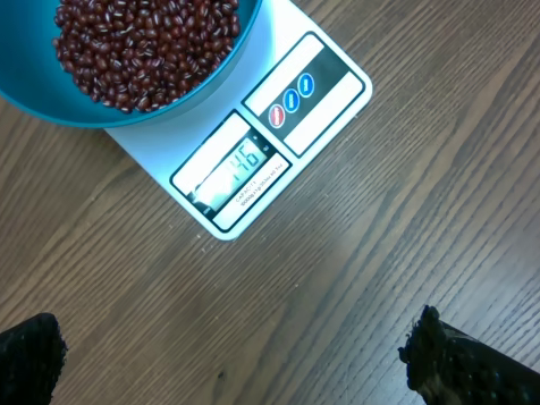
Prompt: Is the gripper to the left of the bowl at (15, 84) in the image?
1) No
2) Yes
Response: 1) No

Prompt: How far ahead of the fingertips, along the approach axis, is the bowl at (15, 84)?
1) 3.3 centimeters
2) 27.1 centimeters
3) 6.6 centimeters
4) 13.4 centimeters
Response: 4) 13.4 centimeters

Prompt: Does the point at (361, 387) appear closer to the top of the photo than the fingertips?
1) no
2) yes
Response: 1) no

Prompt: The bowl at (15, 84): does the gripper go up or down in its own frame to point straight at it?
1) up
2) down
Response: 1) up

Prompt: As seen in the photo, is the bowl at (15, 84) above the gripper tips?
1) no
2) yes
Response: 2) yes

